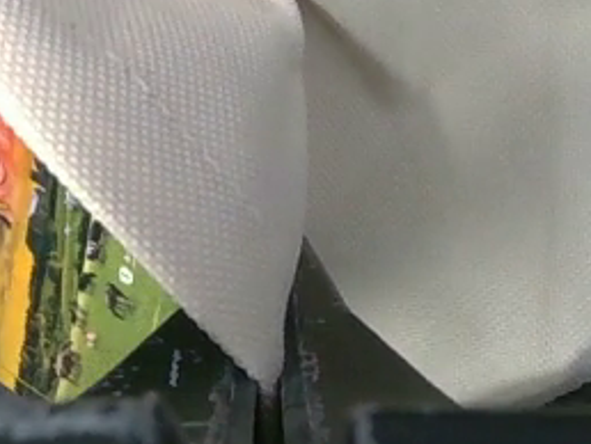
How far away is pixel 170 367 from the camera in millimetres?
93

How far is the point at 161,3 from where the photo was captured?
0.343 ft

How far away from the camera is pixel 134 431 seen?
3.5 cm

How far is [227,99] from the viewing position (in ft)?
0.340

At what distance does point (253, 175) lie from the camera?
0.103 m

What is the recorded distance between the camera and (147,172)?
0.093 meters

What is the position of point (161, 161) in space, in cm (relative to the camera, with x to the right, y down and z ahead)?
(-1.4, -0.7, 9.5)

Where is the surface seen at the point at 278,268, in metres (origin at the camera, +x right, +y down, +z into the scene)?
(-0.002, 0.005, 0.104)

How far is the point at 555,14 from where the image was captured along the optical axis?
14.4 cm

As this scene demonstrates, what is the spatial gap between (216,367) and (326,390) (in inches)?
0.49

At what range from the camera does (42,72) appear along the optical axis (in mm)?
91

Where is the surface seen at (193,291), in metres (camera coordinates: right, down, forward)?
(-0.011, 0.007, 0.094)

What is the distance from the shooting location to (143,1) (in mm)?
103
